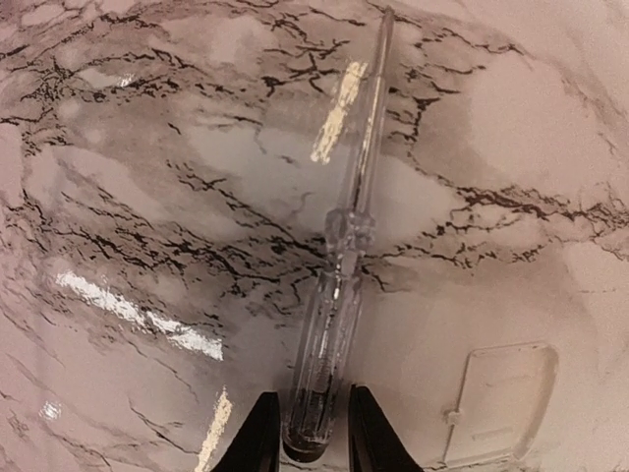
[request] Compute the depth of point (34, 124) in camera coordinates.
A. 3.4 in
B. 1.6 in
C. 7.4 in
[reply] A
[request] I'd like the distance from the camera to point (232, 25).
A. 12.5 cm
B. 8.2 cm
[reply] B
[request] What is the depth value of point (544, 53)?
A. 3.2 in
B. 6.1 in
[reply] A
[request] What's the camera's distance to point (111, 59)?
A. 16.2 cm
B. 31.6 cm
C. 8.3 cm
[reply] C
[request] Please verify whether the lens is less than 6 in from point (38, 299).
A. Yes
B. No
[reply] A
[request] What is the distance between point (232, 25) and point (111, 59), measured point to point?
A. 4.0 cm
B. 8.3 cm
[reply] A
